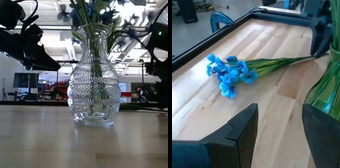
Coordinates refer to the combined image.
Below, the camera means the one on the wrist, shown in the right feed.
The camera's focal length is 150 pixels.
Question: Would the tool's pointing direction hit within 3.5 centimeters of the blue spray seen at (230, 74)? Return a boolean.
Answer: false

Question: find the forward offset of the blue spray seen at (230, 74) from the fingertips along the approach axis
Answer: around 177 millimeters

